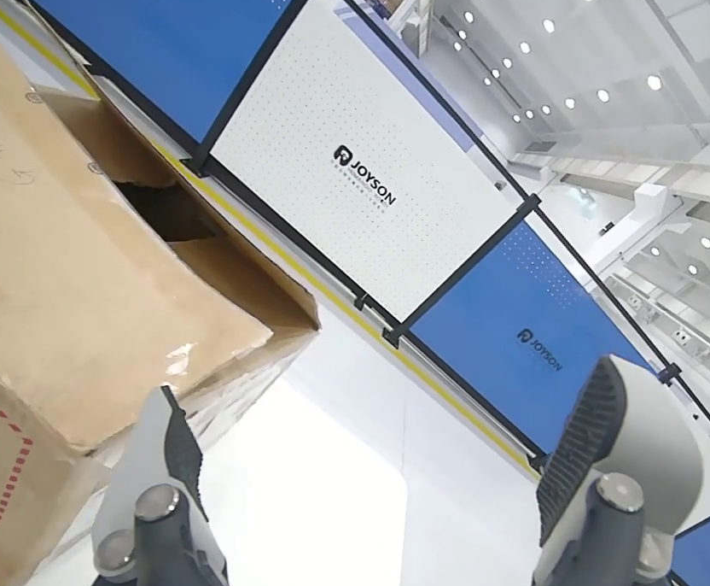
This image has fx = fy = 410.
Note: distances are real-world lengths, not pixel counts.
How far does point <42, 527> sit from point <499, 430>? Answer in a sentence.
The segment joining point <499, 430> and point <42, 527> has a length of 279.3 cm.
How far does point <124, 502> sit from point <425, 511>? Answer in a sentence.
The segment joining point <425, 511> and point <124, 502> has a length of 168.5 cm.
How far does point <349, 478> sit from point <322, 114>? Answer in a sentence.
The segment joining point <322, 114> and point <349, 478> has a length of 213.5 cm.
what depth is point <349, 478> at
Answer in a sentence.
From the viewpoint of this photo, point <349, 478> is 50.0 cm away.
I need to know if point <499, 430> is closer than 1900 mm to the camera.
No.
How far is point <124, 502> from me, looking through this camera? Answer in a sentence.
Along the camera's viewing axis, point <124, 502> is 8.7 cm out.
